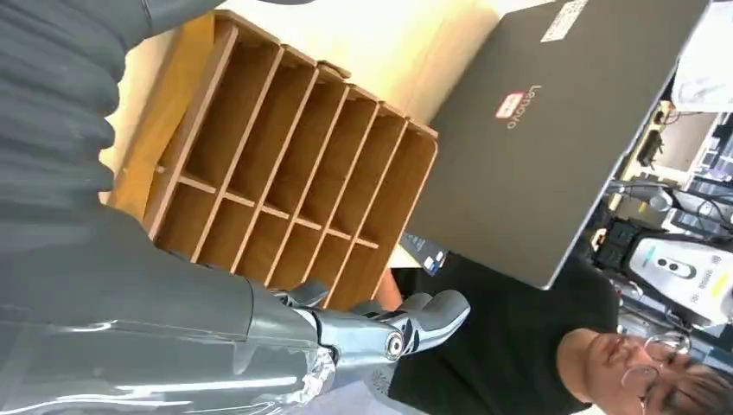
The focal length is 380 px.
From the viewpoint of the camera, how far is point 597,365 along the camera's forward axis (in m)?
0.618

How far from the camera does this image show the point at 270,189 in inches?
11.22

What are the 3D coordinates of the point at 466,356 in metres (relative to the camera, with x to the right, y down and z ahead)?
(0.213, 0.315, 0.800)

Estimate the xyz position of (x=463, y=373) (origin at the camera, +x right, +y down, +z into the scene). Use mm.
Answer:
(206, 347, 792)

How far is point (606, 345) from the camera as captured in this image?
0.621m

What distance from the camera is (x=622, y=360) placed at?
0.588 m

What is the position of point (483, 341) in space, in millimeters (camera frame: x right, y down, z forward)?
(248, 281, 794)

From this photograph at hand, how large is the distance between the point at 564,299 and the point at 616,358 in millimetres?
189

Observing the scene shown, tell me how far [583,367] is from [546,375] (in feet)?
0.277

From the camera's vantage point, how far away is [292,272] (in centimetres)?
29.0

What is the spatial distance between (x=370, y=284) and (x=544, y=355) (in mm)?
585

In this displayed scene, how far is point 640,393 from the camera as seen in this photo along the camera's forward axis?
1.815 ft

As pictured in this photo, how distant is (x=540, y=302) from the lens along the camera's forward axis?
2.576 feet

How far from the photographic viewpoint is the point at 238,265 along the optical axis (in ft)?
0.945

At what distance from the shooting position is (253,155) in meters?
0.266

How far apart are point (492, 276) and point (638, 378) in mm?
341
